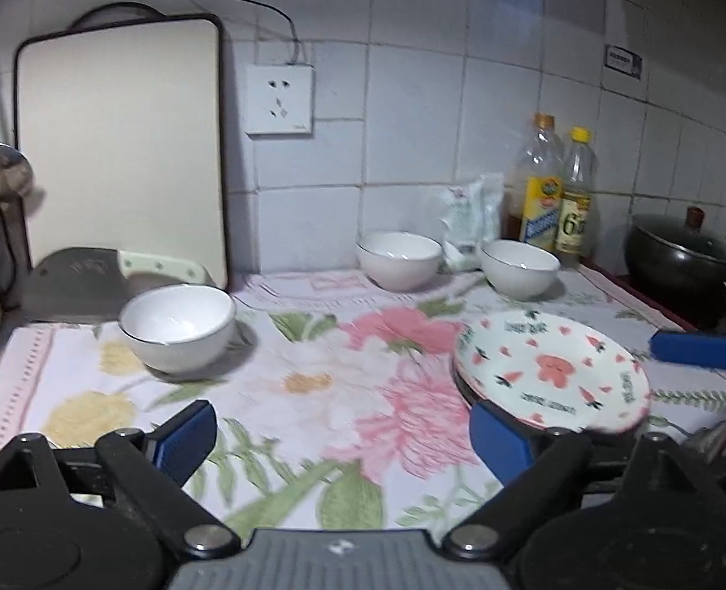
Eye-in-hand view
What's the camera depth reading for point x=294, y=507? Report lengths in millimetres. Roughly is fine.
around 295 mm
How much farther from the camera is point x=711, y=304 than point x=33, y=412? Report lengths in millimetres. Roughly is fine.
around 276 mm
what depth is point x=327, y=393 at
Report lengths in millimetres. Roughly is fine.
around 417 mm
